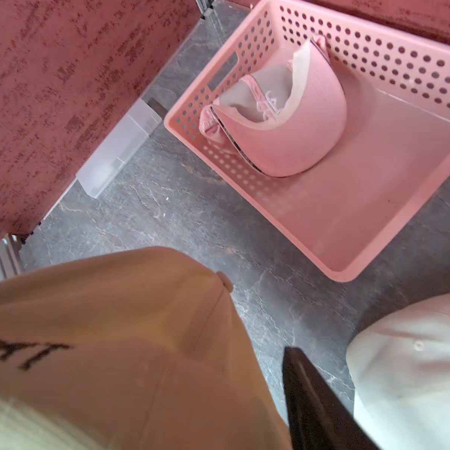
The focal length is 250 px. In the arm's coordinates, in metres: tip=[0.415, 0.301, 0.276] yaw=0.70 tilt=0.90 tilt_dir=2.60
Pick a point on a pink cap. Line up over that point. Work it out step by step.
Pink cap: pixel (286, 117)
Spot straight below the gripper: (299, 338)
Offset right in the picture ~ 0.014 m, ignoring height (the point only appears left of the landing spot because of the viewpoint)
Offset up in the picture ~ 0.291 m
Picture right, in the arm's axes = (cos(yaw), sin(yaw)) = (cos(0.70), sin(0.70)) = (0.765, 0.644)
Picture up, in the arm's axes = (-sin(yaw), cos(yaw)) = (-0.644, 0.765)
Move = offset right * picture right + offset up * picture up = 0.014 * (0.765, 0.644) + 0.291 * (-0.644, 0.765) = (-0.177, 0.232) m
Target = tip + move = (0.415, 0.301) + (-0.177, 0.232) = (0.238, 0.533) m
Distance to move = sqrt((-0.177)**2 + 0.232**2) = 0.292 m
Lined up to begin with (within 0.02 m)? 0.292 >= 0.02, so no
